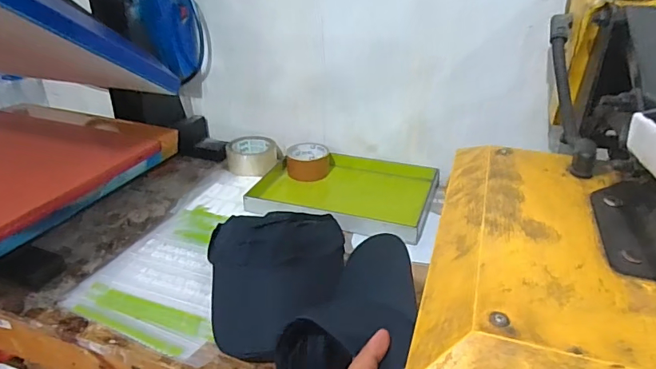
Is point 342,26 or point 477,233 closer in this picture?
point 477,233

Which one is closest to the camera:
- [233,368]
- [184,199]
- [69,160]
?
[233,368]

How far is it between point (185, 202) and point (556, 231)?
624 mm

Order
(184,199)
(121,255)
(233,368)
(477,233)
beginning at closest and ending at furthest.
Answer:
(477,233)
(233,368)
(121,255)
(184,199)

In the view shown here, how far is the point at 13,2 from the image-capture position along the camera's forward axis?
1.521ft

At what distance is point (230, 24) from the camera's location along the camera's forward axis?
89.3 cm

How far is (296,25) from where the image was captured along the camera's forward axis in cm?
84.9

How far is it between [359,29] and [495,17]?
0.724 feet

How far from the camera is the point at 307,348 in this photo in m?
0.442

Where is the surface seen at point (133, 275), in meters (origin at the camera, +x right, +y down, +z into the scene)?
(-0.272, 0.127, 0.648)

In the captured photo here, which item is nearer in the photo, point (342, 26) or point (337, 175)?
point (342, 26)

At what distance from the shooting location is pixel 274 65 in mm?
904

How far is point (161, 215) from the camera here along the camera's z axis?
0.792 m

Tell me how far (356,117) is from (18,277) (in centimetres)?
59.5

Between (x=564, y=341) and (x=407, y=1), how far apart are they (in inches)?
23.85

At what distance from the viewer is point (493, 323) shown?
0.304 metres

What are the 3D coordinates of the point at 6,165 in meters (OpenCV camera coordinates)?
(-0.469, -0.027, 0.679)

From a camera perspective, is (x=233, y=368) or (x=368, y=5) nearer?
(x=233, y=368)

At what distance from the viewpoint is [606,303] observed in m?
0.320

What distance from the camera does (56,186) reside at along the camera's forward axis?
0.747 metres

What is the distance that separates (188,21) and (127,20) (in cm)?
11.5

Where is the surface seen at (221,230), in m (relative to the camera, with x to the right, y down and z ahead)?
(-0.144, 0.062, 0.629)

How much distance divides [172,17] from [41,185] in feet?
1.198
